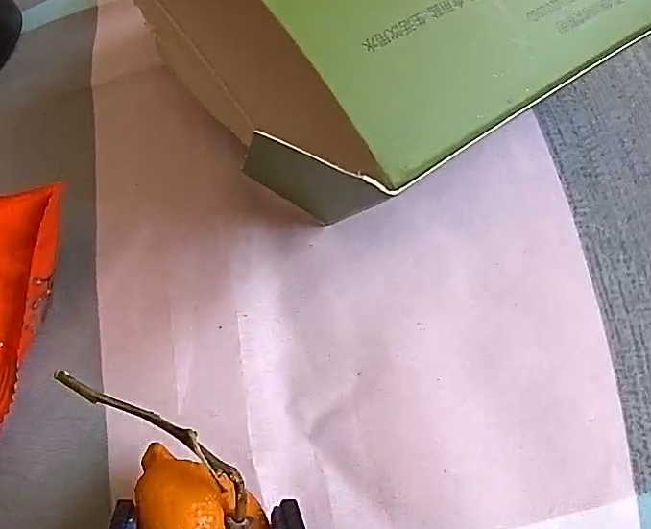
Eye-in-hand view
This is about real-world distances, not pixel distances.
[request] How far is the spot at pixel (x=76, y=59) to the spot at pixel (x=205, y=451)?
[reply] 6 inches
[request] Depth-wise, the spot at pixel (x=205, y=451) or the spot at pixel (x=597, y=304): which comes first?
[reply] The spot at pixel (x=205, y=451)
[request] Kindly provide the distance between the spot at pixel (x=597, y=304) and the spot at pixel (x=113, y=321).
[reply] 5 inches
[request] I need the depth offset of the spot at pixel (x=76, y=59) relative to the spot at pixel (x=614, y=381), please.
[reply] 2 inches
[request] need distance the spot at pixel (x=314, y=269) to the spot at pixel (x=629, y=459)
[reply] 4 inches
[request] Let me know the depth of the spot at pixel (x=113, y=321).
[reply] 6 inches
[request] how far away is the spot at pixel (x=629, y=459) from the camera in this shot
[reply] 5 inches
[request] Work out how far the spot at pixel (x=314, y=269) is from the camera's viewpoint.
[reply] 6 inches
